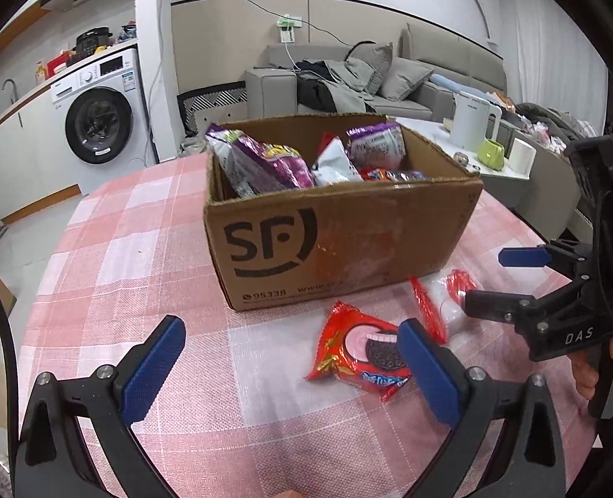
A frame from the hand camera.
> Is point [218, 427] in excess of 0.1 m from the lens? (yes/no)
yes
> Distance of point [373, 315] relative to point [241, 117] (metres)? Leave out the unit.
2.083
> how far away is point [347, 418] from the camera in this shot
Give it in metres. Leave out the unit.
0.140
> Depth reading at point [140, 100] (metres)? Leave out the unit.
1.036
